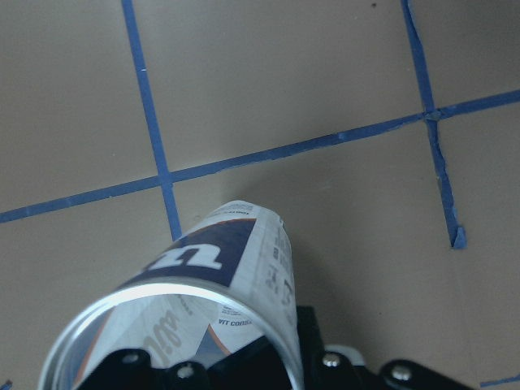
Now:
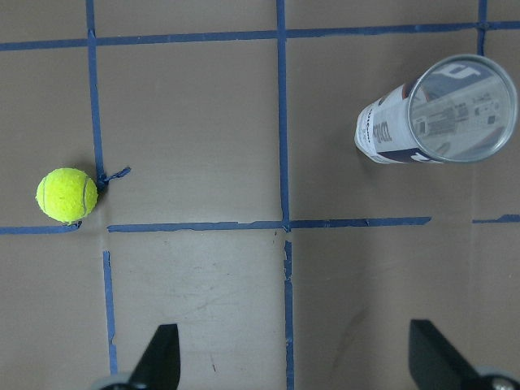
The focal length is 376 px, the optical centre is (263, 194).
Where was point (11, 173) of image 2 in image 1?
out of view
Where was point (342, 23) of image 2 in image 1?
[240, 149]
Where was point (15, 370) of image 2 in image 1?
out of view
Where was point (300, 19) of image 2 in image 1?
[184, 155]
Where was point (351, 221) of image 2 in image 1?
out of view
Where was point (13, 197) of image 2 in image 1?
out of view
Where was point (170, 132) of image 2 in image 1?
[50, 327]
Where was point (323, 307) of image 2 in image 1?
out of view
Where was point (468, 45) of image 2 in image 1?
[417, 145]
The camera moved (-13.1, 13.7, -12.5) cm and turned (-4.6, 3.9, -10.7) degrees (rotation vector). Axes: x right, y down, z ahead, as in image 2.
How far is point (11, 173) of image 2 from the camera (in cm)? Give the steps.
Match in image 1: out of view, so can't triangulate
Depth: about 49.3 cm
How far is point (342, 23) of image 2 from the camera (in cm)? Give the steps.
Match in image 1: (240, 149)
Lens distortion: small
Corrected for the turn = (240, 149) rotated by (4.6, -3.9, 10.7) degrees = (226, 112)
Parallax in x = 226 - 342 = -116 px
Pixels from centre = 226 - 263 = -37 px
Depth = (focal length * move right - pixels from centre * move ahead) / parallax = (376 * (-13.1) - (-37) * (-12.5)) / (-116) = (-4925.6 - 462.5) / (-116) = -5388.1 / (-116) = 46.4 cm
